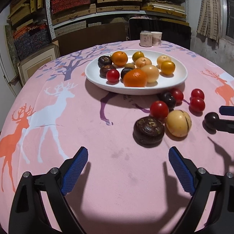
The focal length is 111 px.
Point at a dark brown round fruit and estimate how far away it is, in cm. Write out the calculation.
Pixel: (149, 130)
Edges: (133, 130), (164, 132)
Apparent size = sqrt((164 - 133)^2 + (132 - 130)^2) = 31 px
Actual size: about 4.2 cm
Distance = focal length * actual size / apparent size = 111 * 4.2 / 31 = 15.0 cm
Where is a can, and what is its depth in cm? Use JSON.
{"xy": [146, 39], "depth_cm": 46.0}
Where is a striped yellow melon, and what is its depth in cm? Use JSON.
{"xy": [178, 123], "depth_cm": 13.5}
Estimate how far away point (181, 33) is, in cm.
113.8
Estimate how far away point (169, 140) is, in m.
0.150
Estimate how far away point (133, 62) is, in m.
0.313
